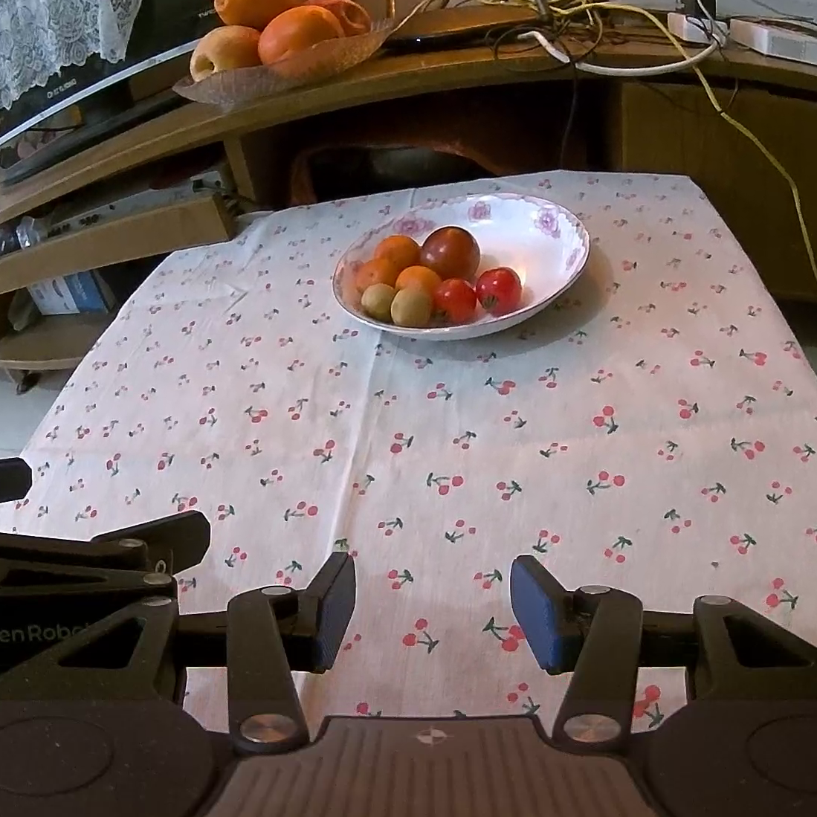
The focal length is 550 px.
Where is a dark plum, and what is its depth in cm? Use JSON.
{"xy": [450, 250], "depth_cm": 36.3}
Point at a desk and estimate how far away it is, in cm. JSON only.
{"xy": [580, 429], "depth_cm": 28.5}
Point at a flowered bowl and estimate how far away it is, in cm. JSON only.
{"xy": [550, 258], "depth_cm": 37.7}
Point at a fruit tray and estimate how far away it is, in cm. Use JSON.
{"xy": [282, 68], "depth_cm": 41.5}
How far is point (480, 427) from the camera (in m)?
0.30
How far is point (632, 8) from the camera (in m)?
0.40
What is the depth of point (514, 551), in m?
0.25
